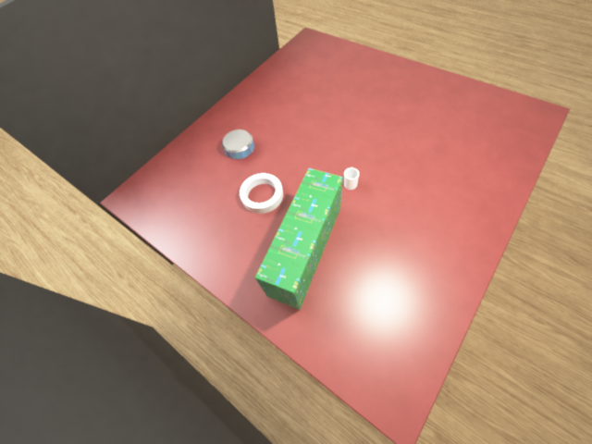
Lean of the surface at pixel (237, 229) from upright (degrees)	90
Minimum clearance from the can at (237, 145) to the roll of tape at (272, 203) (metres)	0.086
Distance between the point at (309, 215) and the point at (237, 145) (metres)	0.351
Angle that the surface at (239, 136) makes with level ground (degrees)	0
